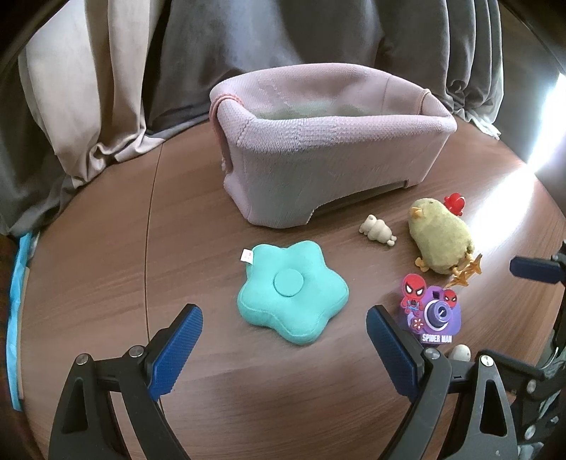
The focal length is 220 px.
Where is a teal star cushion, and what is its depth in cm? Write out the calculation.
Pixel: (292, 294)
Endpoints: (246, 266), (340, 309)
Size in pixels = sqrt((340 - 246)^2 + (309 - 266)^2) = 103 px
Real size: about 7.3 cm
Distance from the camera = focal length * real size / size in pixels = 220 * 7.3 / 103 = 15.6 cm
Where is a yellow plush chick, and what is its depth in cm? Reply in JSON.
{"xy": [443, 237], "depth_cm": 13.8}
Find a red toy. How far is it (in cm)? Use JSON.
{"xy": [413, 283], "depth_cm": 14.3}
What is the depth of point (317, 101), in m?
0.217
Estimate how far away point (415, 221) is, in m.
0.167
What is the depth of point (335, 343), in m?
0.144
